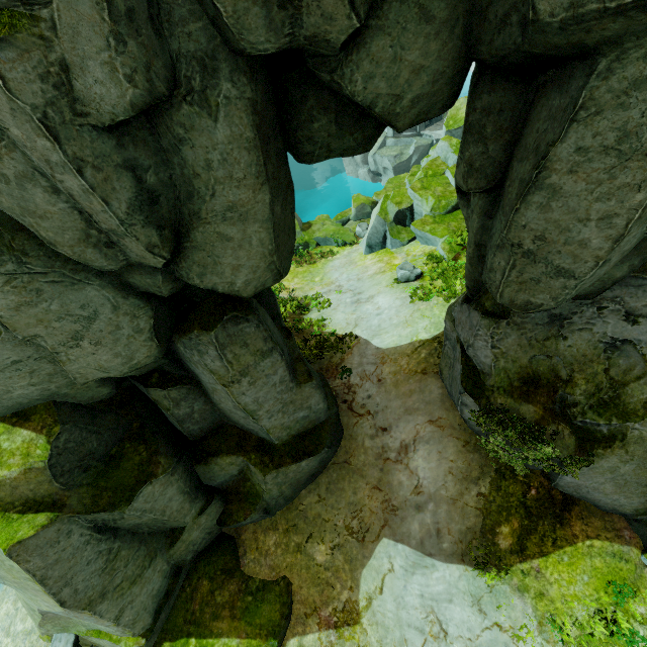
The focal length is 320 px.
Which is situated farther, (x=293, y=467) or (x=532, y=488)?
(x=293, y=467)

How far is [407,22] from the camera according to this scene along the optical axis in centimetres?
361

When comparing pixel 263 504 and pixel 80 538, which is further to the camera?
pixel 263 504

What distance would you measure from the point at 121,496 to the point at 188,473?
1.84 meters

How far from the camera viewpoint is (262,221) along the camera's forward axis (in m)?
5.54

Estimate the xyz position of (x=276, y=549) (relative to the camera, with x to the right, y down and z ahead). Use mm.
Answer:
(-1458, 7006, 10031)

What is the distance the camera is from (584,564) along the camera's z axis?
25.3ft

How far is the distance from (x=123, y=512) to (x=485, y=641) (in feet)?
31.4

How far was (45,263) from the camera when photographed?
4855 mm

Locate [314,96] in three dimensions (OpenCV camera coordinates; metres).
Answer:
(-0.13, -3.31, 4.71)

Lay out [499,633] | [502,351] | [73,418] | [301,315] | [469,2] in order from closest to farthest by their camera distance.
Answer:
[469,2]
[502,351]
[73,418]
[499,633]
[301,315]

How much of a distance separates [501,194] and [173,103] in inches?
205

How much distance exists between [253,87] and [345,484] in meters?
10.9

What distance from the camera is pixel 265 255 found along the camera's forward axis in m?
6.06

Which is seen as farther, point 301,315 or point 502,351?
point 301,315

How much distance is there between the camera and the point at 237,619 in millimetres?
8914

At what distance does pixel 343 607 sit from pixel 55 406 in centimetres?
909

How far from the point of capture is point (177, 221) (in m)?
4.95

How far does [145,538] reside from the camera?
8.98m

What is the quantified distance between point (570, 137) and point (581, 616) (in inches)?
412

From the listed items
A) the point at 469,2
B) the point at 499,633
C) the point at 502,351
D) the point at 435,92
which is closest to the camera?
the point at 469,2

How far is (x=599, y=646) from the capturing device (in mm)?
7438

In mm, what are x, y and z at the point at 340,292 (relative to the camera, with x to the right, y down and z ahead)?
(926, -1711, 17953)
